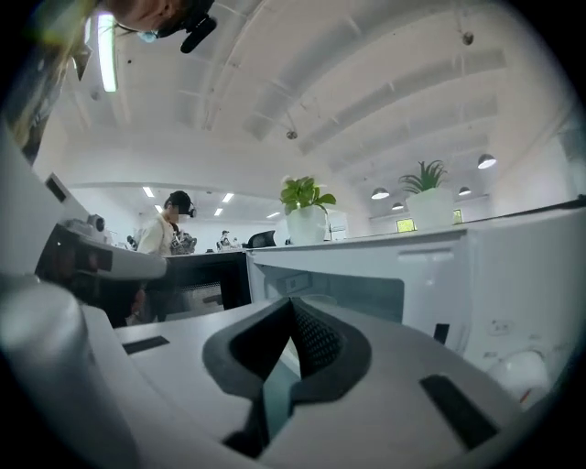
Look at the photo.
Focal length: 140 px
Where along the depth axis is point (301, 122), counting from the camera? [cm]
261.5cm

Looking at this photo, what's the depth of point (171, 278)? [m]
0.207m

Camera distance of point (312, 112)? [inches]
90.9in

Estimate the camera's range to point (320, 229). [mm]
261mm

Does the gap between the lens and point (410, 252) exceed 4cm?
Yes

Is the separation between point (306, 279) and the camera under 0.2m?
No

